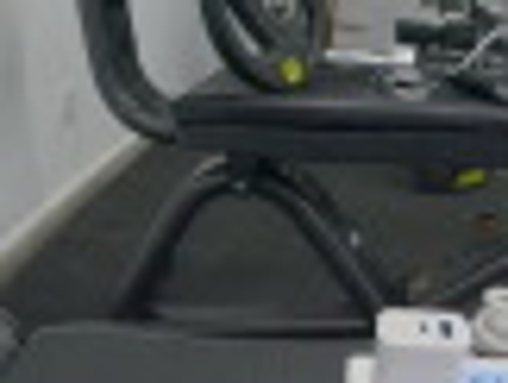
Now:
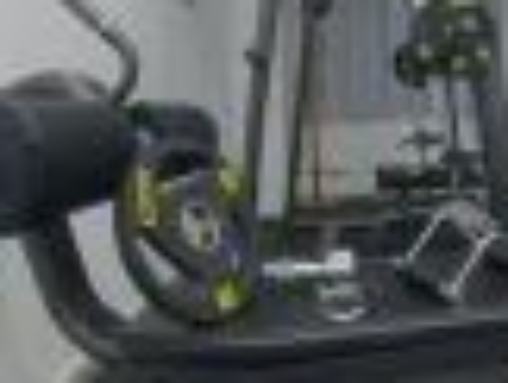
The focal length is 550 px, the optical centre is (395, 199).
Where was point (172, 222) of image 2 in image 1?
out of view
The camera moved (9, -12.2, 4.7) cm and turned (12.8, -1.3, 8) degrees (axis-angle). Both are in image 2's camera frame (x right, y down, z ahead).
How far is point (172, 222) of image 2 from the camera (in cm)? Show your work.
In image 1: out of view, so can't triangulate
Depth by eye ≈ 66.4 cm
